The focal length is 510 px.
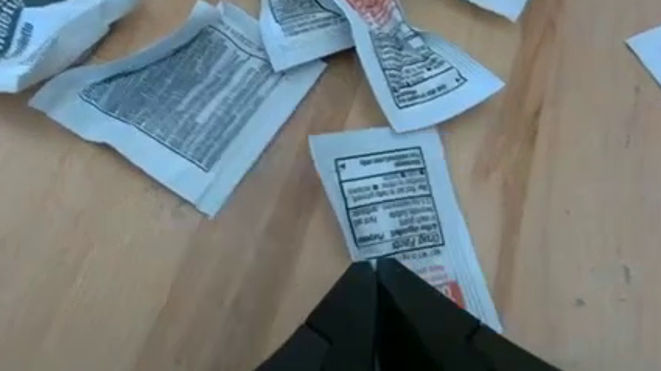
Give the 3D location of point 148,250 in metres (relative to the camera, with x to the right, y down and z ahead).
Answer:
(-0.041, 0.015, 0.114)

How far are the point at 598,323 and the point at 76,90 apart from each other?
134 mm

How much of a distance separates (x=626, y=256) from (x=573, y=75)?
0.050 m

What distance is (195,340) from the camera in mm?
108

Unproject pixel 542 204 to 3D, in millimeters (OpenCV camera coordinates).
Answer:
(51, 5, 124)

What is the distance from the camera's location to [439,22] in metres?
0.141

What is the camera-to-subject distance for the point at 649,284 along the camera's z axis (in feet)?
0.387

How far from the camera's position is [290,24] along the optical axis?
0.131 meters

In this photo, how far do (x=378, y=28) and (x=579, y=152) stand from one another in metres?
0.060

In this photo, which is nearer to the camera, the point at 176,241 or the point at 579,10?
the point at 176,241

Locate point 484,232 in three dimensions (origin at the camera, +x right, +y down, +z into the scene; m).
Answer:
(0.036, 0.011, 0.120)

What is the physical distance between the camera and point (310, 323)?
0.245 ft

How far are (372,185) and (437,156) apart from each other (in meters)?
0.018

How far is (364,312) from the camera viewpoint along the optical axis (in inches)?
3.09

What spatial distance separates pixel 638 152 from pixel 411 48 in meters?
0.064

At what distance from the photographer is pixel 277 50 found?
0.129 metres

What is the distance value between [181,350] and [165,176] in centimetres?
4.0

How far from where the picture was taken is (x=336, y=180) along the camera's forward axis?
0.123 metres

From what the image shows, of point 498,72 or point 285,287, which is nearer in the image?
point 285,287

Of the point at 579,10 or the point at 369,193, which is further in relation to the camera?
the point at 579,10

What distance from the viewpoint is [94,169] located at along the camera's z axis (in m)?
0.120
